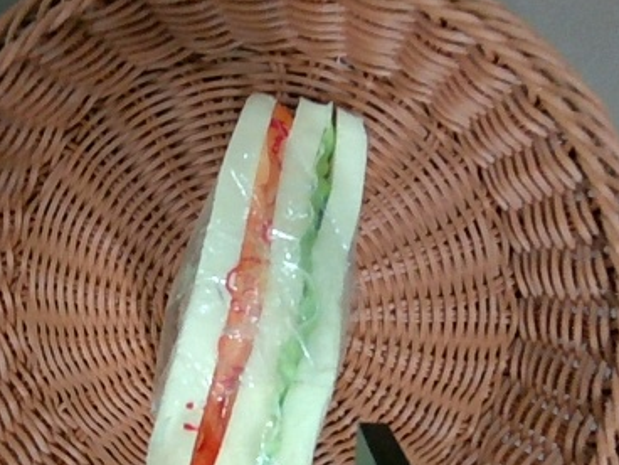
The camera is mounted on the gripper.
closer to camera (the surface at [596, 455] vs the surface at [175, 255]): surface at [596, 455]
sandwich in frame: Yes
